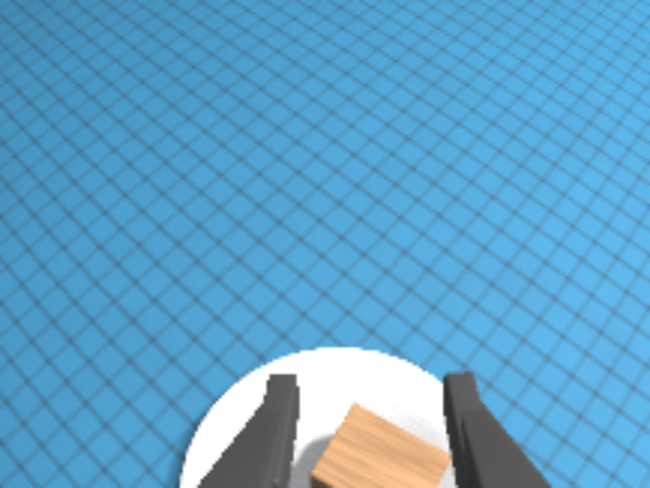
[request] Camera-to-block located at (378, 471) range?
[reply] 38.0 cm
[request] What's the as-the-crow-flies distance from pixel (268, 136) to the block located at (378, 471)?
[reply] 32.1 cm
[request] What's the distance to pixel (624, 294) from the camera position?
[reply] 51.4 cm
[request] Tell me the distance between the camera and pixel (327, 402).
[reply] 46.4 cm
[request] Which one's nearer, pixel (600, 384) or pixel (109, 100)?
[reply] Pixel (600, 384)
